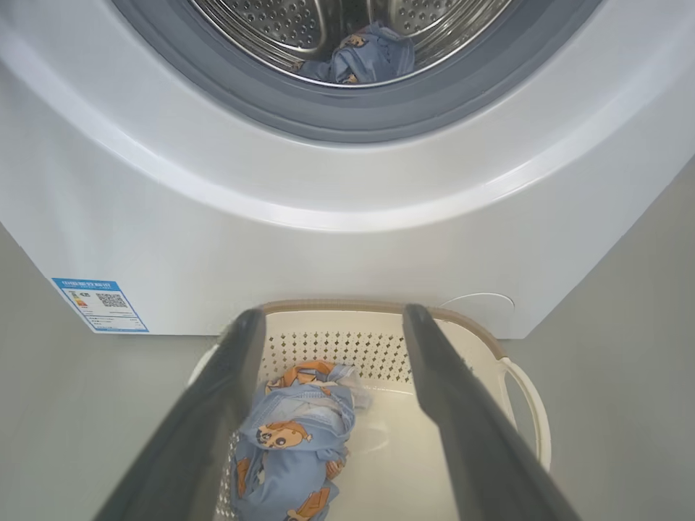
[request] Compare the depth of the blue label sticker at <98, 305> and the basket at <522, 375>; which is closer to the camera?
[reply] The basket
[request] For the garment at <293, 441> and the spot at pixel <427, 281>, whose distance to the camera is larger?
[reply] The spot at pixel <427, 281>
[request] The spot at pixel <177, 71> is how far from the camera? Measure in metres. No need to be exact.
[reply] Roughly 0.25 m
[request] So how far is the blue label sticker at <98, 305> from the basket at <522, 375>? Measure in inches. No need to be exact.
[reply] Roughly 18 in
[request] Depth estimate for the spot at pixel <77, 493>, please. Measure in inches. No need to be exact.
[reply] Roughly 14 in
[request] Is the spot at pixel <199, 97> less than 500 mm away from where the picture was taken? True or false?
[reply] True
